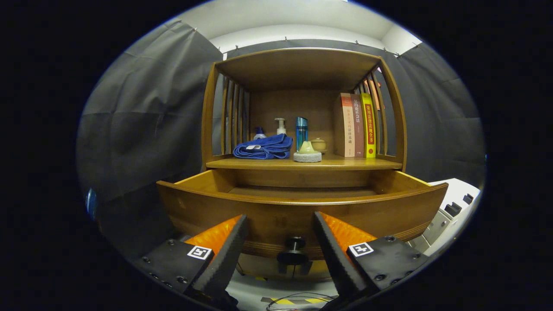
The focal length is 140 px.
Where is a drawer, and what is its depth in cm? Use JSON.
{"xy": [381, 200], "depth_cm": 13.5}
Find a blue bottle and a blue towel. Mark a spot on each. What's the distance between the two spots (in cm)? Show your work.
Blue bottle: at (300, 120), depth: about 61.4 cm
Blue towel: at (273, 145), depth: about 47.7 cm
Gap in the image plane: about 18.9 cm
Depth gap = 61.4 - 47.7 = 13.7 cm
Total distance = sqrt(gap in the image plane^2 + depth gap^2) = sqrt(18.9^2 + 13.7^2) = 23.3 cm
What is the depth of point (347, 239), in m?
0.085
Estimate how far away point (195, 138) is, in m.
0.868
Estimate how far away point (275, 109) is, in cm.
69.7
